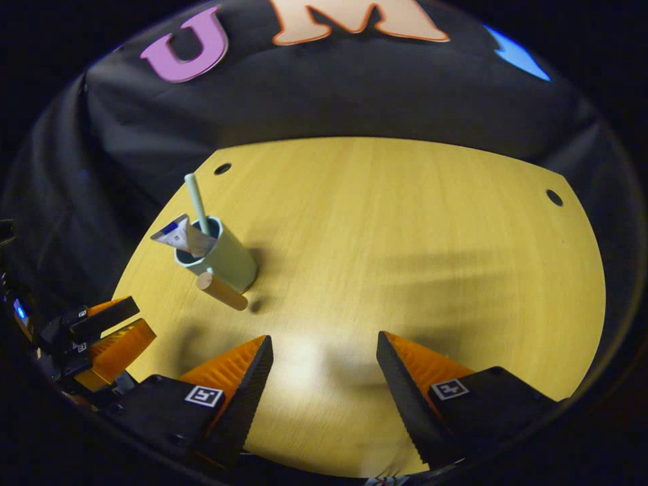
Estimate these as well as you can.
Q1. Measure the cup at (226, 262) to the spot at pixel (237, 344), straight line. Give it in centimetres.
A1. 13 cm

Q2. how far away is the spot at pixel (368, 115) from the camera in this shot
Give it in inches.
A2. 16 in

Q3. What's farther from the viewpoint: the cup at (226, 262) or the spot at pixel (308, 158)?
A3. The spot at pixel (308, 158)

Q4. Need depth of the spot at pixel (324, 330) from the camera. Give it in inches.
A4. 10 in

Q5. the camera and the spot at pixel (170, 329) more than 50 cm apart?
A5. No

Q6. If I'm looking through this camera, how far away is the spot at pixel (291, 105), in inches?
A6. 16 in

